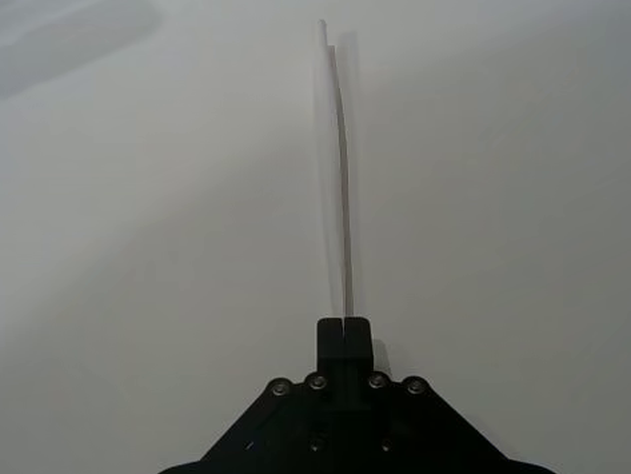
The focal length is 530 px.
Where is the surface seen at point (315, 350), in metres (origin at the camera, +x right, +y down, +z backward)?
(0.000, 0.039, -0.184)

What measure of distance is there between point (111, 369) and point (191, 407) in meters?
0.033

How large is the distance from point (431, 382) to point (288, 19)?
0.214 m

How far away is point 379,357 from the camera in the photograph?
0.183m

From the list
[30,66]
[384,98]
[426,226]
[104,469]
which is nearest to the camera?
[104,469]

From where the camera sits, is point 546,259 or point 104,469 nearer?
point 104,469

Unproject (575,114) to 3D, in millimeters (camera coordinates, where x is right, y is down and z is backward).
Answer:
(123, -58, -246)

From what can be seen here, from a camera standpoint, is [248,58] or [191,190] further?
[248,58]

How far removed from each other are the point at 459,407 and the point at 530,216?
0.086m

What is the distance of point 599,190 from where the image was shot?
221mm

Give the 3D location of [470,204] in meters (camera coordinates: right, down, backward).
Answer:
(0.064, -0.013, -0.218)

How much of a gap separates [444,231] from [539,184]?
0.050 m

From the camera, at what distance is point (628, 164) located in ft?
0.749

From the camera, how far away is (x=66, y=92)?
26.3 cm

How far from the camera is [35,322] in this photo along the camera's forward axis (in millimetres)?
194

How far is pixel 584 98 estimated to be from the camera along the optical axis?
25.3cm

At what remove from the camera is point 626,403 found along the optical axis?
172 millimetres

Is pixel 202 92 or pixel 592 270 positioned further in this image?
pixel 202 92

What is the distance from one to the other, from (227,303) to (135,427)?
0.169 feet

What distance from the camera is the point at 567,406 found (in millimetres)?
172

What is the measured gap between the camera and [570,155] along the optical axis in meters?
0.232

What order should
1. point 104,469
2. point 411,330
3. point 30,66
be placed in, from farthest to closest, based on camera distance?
1. point 30,66
2. point 411,330
3. point 104,469

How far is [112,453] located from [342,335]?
8.3cm
